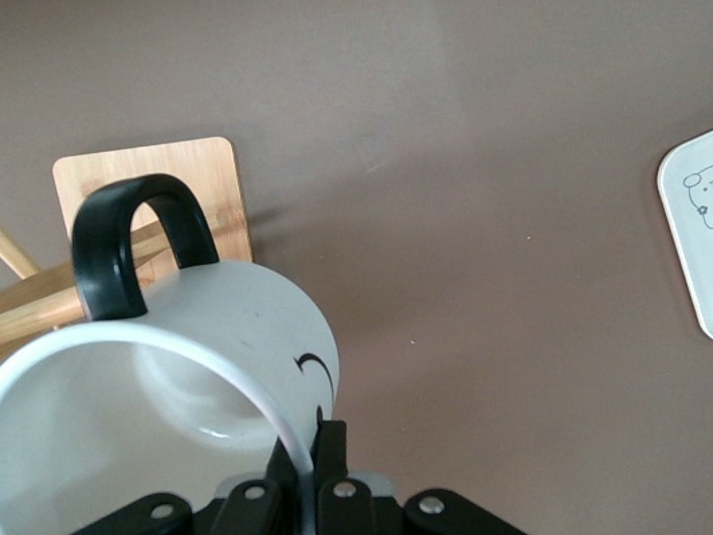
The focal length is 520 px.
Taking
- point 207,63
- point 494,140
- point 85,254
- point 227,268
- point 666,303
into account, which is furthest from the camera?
point 666,303

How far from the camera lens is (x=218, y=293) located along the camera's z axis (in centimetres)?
15.0

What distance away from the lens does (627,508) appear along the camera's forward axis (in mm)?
588

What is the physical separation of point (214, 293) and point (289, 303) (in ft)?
0.10

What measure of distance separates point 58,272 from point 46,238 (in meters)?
0.26

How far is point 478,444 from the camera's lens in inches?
21.81

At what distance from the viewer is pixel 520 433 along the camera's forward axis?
1.824 ft

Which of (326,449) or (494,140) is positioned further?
(494,140)

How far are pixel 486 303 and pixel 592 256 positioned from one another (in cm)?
11.6

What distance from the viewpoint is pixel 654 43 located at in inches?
18.93

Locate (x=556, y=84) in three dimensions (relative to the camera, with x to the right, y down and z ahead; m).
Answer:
(0.186, -0.171, 0.481)

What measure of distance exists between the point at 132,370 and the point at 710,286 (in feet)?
1.85

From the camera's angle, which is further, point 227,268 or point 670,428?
point 670,428

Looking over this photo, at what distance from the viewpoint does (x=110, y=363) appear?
0.18 metres

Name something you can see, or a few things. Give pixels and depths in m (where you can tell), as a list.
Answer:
- wooden rack (188, 180)
- white cup (215, 331): 0.130 m

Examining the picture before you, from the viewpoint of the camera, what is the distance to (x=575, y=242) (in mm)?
516

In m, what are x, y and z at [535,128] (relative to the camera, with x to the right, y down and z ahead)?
(0.168, -0.131, 0.488)

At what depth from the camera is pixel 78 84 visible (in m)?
0.45
